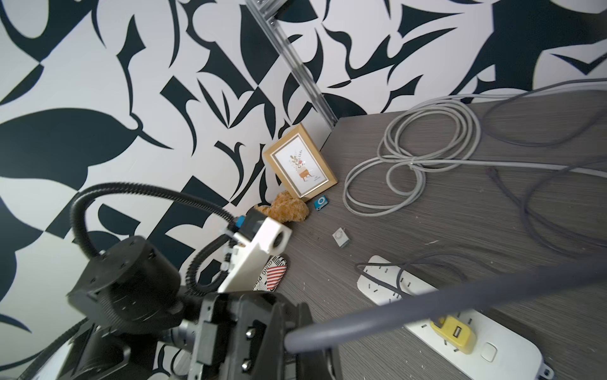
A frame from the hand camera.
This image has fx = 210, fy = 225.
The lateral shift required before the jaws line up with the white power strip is 26.1 cm to the right.
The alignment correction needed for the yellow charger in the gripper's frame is 19.6 cm to the right and 17.0 cm down.
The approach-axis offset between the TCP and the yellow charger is 10.3 cm.
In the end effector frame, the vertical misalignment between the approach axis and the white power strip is 18.7 cm down.
